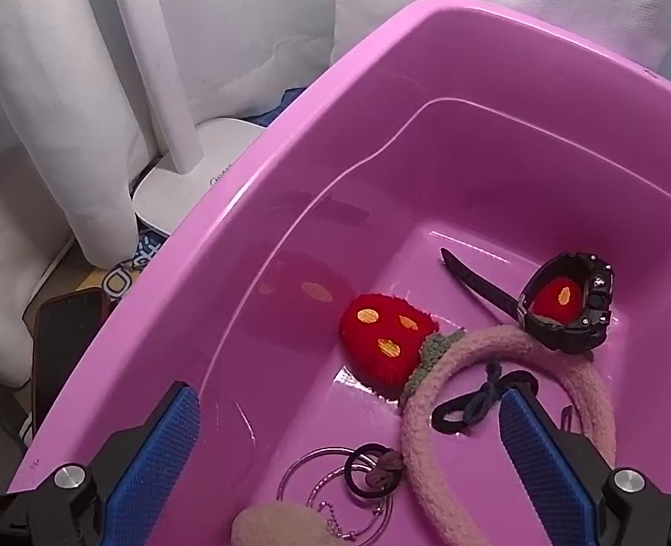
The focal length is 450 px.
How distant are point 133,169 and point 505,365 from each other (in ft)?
1.11

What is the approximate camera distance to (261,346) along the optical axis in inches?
7.56

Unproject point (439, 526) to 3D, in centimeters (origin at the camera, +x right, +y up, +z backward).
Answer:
(5.8, -14.5, -21.9)

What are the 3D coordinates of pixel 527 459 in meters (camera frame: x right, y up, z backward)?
(0.045, -0.044, -0.091)

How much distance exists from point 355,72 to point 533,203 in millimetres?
182

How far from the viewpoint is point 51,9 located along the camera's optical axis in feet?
0.56

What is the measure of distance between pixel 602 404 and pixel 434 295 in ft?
0.48

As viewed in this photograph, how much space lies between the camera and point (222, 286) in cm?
14.7

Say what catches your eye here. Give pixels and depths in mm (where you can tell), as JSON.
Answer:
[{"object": "black watch", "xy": [566, 311], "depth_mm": 261}, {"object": "pink plastic tub", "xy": [220, 220], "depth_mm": 135}, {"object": "red strawberry", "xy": [386, 340], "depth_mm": 271}, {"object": "ring", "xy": [315, 454]}, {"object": "dark bow hair tie", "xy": [476, 401]}, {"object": "fuzzy pink headband", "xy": [440, 481], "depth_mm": 228}]

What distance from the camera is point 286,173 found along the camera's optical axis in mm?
156

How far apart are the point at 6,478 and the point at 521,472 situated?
574mm

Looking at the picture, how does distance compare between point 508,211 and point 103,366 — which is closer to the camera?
point 103,366

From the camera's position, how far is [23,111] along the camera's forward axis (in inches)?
7.76

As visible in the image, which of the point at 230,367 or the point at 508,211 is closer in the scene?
the point at 230,367

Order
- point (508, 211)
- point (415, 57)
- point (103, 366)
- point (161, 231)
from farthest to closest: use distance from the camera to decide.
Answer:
1. point (161, 231)
2. point (508, 211)
3. point (415, 57)
4. point (103, 366)

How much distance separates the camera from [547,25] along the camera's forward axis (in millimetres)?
200

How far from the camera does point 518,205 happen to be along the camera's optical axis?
0.985 feet

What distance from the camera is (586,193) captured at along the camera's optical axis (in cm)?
25.9
